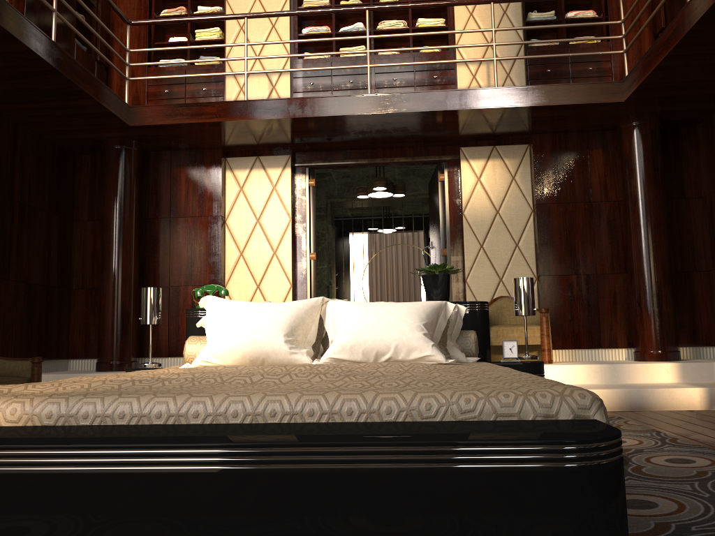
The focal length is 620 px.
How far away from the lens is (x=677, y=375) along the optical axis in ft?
14.3

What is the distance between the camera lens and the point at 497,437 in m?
0.93

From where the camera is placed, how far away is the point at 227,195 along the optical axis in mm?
5530

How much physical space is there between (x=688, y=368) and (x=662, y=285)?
667 millimetres

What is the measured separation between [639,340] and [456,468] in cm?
434

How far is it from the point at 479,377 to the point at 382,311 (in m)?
0.92

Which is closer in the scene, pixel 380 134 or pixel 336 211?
pixel 380 134

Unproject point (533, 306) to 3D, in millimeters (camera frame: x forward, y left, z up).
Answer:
(2914, -830, -182)

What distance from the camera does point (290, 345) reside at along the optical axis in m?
2.36

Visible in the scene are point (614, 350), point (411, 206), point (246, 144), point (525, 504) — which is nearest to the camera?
point (525, 504)

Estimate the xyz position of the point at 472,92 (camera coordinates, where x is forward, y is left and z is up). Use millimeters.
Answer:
(4702, -872, 1334)

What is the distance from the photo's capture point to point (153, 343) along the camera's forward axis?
5328 mm

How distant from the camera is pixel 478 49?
5.50 m

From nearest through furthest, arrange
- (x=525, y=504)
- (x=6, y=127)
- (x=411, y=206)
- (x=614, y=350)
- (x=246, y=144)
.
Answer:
(x=525, y=504)
(x=6, y=127)
(x=614, y=350)
(x=246, y=144)
(x=411, y=206)

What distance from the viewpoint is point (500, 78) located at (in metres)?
5.46

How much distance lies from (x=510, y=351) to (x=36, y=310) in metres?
3.87

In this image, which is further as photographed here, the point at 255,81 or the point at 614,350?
the point at 255,81

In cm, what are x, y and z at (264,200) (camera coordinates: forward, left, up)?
(550, 83, 60)

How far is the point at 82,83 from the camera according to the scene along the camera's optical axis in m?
4.17

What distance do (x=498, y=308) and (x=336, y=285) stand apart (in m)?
2.62

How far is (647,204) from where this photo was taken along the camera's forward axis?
188 inches

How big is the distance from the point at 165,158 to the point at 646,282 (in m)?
4.14

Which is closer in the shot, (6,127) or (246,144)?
(6,127)
